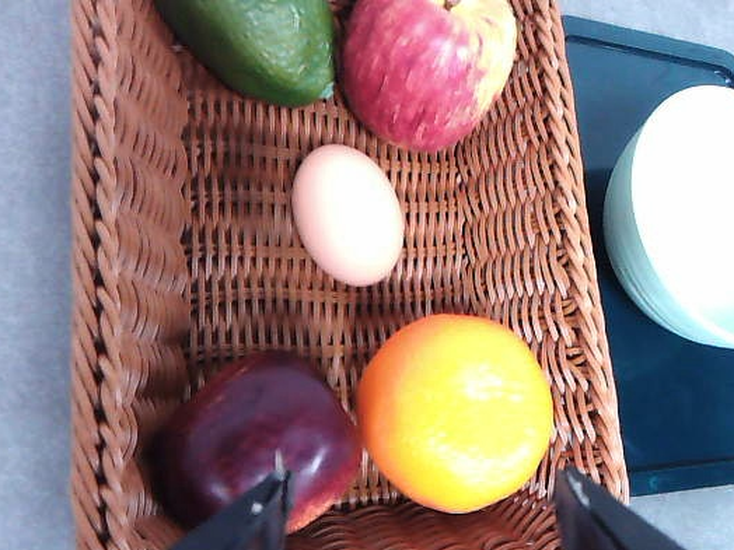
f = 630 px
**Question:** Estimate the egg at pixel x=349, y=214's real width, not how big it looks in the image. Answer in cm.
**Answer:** ~4.2 cm

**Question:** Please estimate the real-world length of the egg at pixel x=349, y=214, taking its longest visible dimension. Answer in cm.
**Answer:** ~5.9 cm

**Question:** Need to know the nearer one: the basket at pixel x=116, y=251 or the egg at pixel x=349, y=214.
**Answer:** the basket

